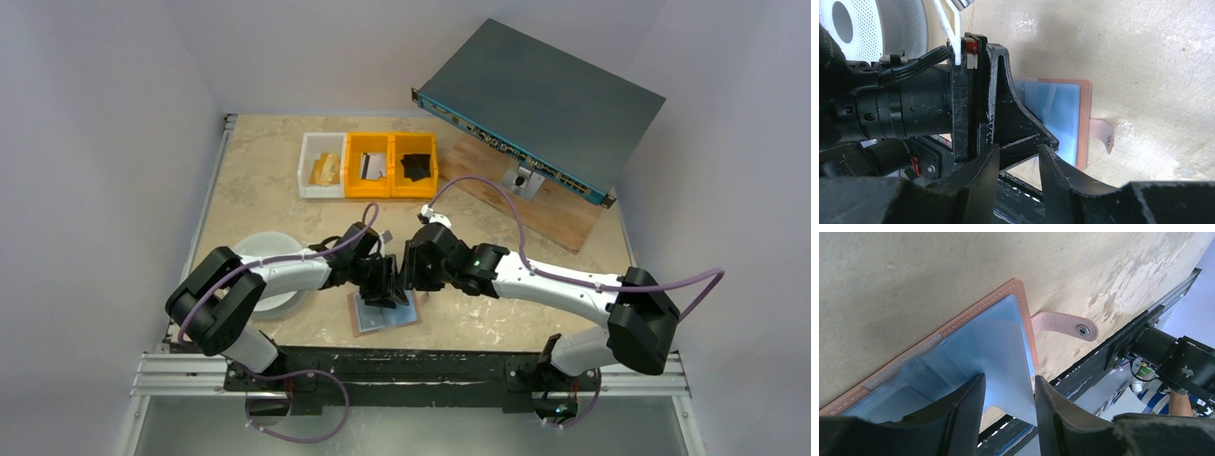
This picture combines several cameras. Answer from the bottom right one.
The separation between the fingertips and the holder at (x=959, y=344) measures 4.8 cm.
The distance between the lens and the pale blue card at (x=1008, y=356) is 12.8 cm.
